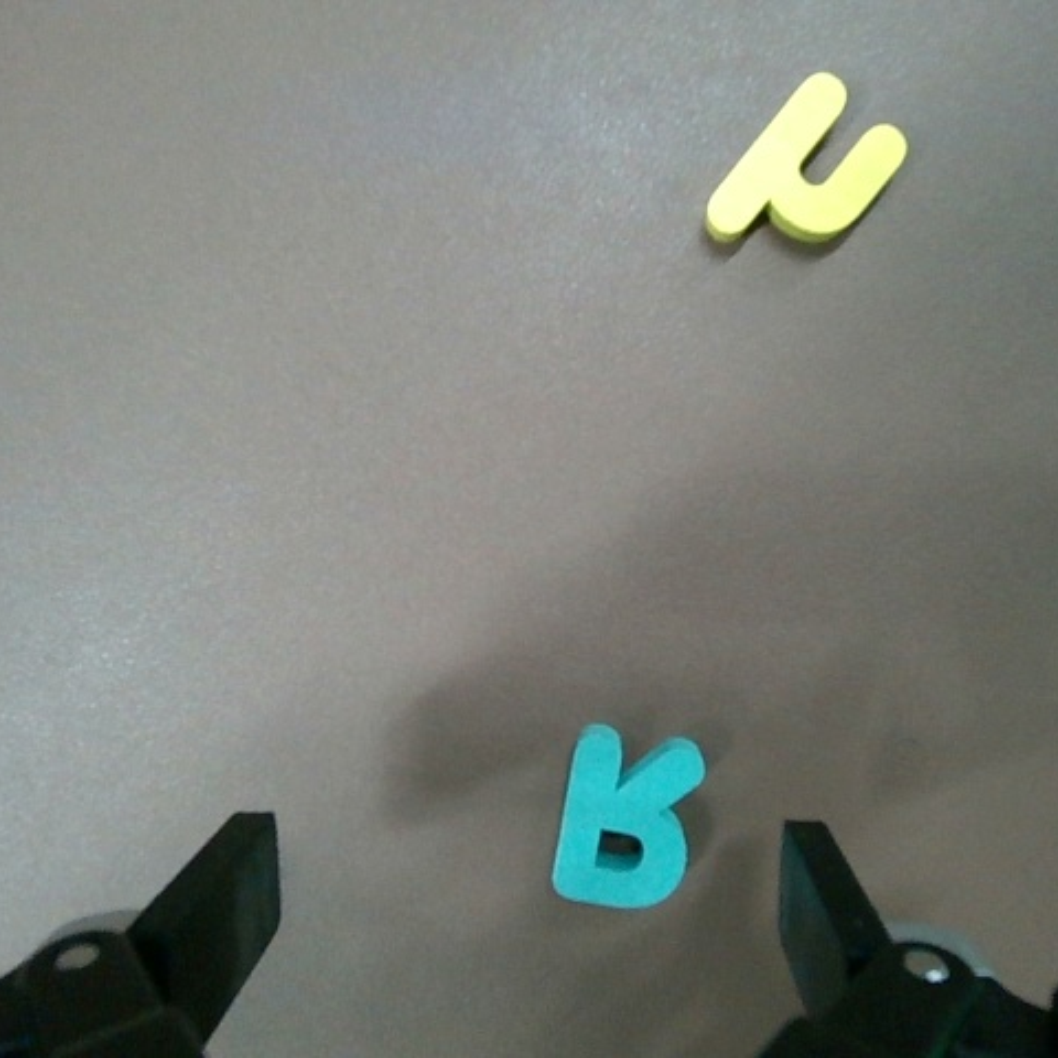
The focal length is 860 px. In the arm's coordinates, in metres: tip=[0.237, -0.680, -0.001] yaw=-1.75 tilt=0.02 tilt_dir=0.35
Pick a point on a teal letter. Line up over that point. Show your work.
Teal letter: at (624, 818)
Spot straight below the gripper: (533, 843)
Offset right in the image ≈ 0.018 m
Offset up in the image ≈ 0.008 m
Image right, in the arm's axes = (cos(yaw), sin(yaw)) = (cos(-1.75), sin(-1.75)) = (-0.178, -0.984)
Image up, in the arm's axes = (-sin(yaw), cos(yaw)) = (0.984, -0.178)
Move = offset right × image right + offset up × image up = 0.018 × (-0.178, -0.984) + 0.008 × (0.984, -0.178) = (0.005, -0.019) m
Target = tip + move = (0.237, -0.680) + (0.005, -0.019) = (0.242, -0.699) m
Distance to move = √(0.005² + (-0.019)²) = 0.01965 m
Lined up before moving (within 0.02 m)? 0.01965 < 0.02, so yes
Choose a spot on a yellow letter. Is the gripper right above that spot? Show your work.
Yellow letter: at (772, 170)
Spot straight below the gripper: (533, 843)
Offset right in the image ≈ 0.047 m
Offset up in the image ≈ 0.128 m
Image right, in the arm's axes = (cos(yaw), sin(yaw)) = (cos(-1.75), sin(-1.75)) = (-0.178, -0.984)
Image up, in the arm's axes = (-sin(yaw), cos(yaw)) = (0.984, -0.178)
Move = offset right × image right + offset up × image up = 0.047 × (-0.178, -0.984) + 0.128 × (0.984, -0.178) = (0.118, -0.069) m
Target = tip + move = (0.237, -0.680) + (0.118, -0.069) = (0.355, -0.749) m
Distance to move = √(0.118² + (-0.069)²) = 0.137 m
Lined up (within 0.02 m)? 0.137 ≥ 0.02, so no
